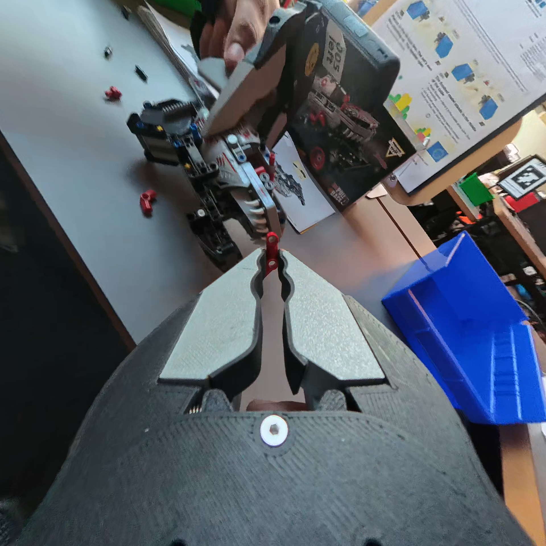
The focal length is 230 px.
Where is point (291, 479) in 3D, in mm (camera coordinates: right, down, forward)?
(3, 39, 43)

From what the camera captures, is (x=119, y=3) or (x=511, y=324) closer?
(x=119, y=3)

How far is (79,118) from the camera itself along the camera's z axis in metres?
0.207

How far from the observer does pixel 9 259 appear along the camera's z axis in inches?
7.51

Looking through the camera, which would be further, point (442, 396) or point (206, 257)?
point (206, 257)

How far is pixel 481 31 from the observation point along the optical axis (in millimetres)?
387

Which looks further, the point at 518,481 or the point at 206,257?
the point at 518,481

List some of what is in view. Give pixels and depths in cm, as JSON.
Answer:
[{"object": "vehicle", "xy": [224, 171], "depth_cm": 17.8}, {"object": "small red lego connector", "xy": [272, 245], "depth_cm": 13.8}, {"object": "blue bin", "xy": [472, 339], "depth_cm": 46.8}, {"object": "white table", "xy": [73, 133], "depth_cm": 19.8}, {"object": "booklet", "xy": [304, 203], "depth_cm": 36.3}]

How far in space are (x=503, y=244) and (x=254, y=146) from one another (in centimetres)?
192.2

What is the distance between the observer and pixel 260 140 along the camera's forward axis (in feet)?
0.623

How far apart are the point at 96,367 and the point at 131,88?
297 mm

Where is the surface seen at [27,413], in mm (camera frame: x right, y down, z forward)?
(-184, 105, 172)

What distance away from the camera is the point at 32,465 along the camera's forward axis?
167 millimetres

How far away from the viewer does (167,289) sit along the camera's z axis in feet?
0.617

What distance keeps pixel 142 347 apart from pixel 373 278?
0.379 m

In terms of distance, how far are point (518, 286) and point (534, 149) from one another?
170.38 inches

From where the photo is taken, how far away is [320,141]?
38.6cm

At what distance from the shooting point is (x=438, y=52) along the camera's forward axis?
1.314ft
